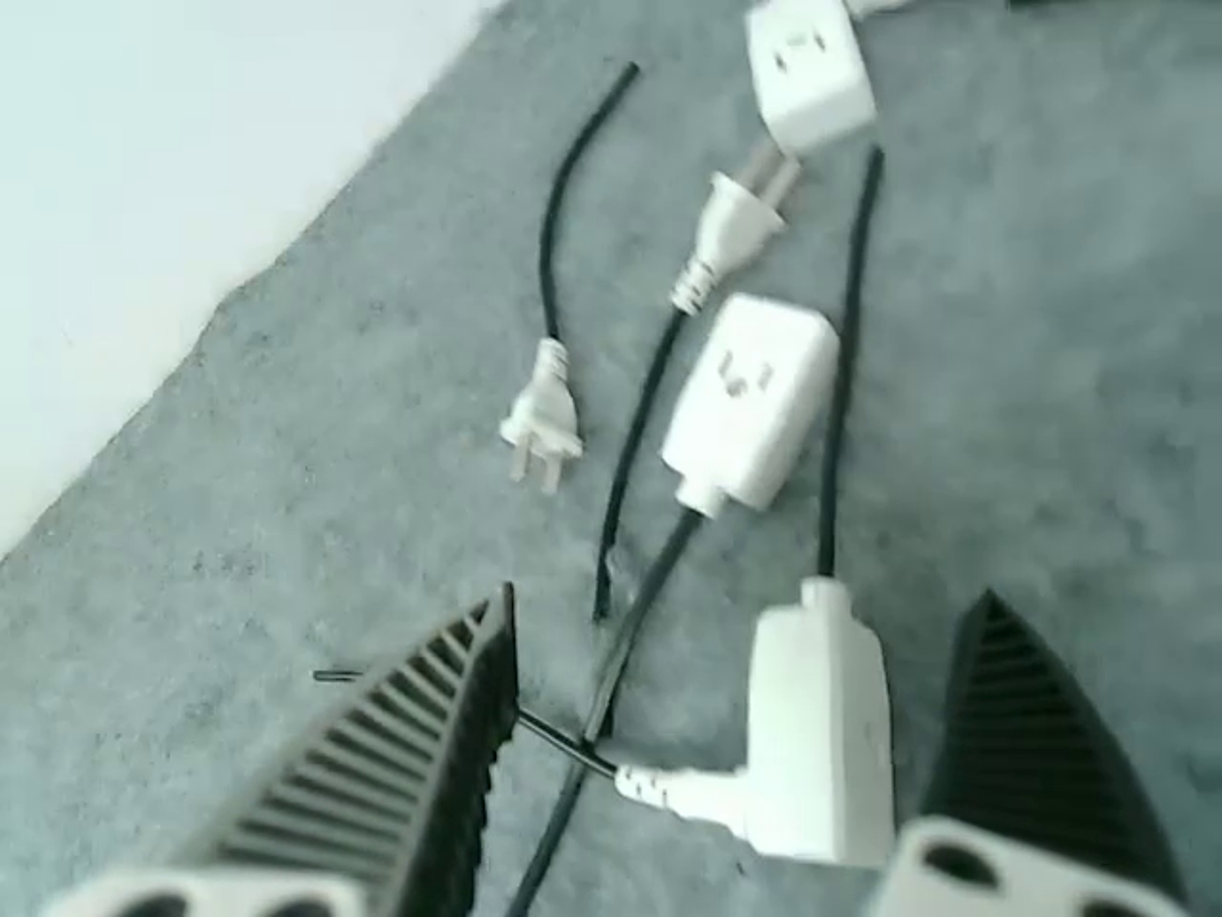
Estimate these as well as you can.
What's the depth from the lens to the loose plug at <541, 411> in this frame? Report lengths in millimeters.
Roughly 263 millimeters.
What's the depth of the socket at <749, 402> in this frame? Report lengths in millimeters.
Roughly 218 millimeters.
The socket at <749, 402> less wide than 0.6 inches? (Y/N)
N
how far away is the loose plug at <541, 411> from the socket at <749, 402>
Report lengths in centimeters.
roughly 7.2 centimeters
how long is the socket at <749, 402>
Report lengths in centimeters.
Maybe 5.0 centimeters.
